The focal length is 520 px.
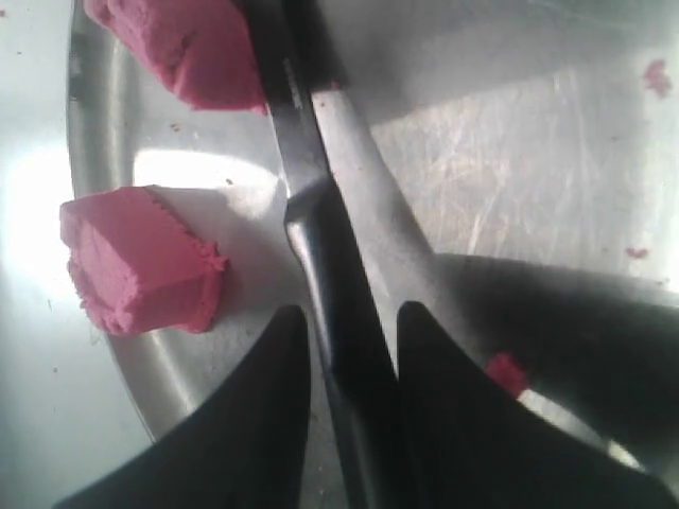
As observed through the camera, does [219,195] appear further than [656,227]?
Yes

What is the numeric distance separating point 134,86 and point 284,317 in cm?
15.0

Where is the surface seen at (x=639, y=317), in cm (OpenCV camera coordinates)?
(5.6, 1.6, 9.9)

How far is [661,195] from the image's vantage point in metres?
0.094

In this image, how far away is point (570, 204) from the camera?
0.104 m

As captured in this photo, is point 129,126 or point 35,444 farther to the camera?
point 35,444

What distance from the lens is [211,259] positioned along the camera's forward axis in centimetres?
19.1

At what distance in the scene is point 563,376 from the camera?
0.361 feet

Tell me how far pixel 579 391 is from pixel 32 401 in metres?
0.382

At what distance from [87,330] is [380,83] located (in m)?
0.236

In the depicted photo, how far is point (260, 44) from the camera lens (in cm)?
13.8

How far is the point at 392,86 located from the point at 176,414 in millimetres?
163

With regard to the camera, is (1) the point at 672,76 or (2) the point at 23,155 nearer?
(1) the point at 672,76

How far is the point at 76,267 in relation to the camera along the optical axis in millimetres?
205

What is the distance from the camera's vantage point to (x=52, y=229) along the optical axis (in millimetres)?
314

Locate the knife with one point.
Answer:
[318, 211]

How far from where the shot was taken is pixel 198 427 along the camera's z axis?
0.230 feet

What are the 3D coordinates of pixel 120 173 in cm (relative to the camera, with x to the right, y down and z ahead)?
(-9.6, -2.6, 23.1)
